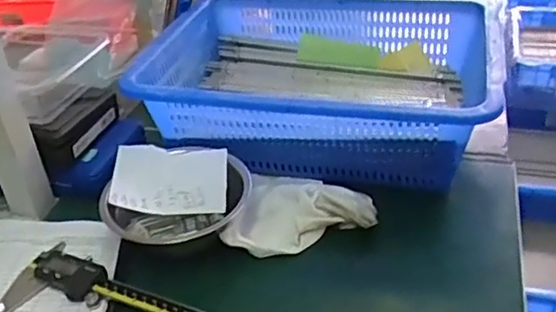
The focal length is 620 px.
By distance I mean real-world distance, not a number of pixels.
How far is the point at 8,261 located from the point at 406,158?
360 millimetres

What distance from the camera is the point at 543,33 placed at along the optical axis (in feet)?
5.63

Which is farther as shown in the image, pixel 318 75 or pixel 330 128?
pixel 318 75

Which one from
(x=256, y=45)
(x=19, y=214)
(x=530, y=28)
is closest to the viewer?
(x=19, y=214)

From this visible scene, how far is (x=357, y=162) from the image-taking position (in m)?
0.57

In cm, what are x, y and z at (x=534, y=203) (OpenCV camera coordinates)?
(64.0, 11.9, 155.4)

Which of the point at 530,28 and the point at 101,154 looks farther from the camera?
the point at 530,28

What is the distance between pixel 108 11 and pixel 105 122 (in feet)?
0.77

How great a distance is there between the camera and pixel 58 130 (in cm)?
58.0

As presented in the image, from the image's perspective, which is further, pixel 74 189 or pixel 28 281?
pixel 74 189

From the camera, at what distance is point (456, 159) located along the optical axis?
0.54 metres

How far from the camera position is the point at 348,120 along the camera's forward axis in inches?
21.21

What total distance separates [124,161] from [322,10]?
0.30 metres

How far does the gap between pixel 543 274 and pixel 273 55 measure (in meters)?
1.21

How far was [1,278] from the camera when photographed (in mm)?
526

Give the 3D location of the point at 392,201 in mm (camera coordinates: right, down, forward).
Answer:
(105, 42, 569)

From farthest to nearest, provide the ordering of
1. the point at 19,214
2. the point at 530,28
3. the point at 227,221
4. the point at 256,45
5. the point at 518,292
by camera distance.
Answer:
the point at 530,28 > the point at 256,45 > the point at 19,214 > the point at 227,221 > the point at 518,292

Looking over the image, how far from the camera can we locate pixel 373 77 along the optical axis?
2.212ft

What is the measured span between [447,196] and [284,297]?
0.17 meters

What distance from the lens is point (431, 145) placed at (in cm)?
53.7

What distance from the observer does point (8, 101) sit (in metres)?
0.53

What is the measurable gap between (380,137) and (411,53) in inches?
7.16

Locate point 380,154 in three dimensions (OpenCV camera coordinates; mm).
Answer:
(91, -2, 557)
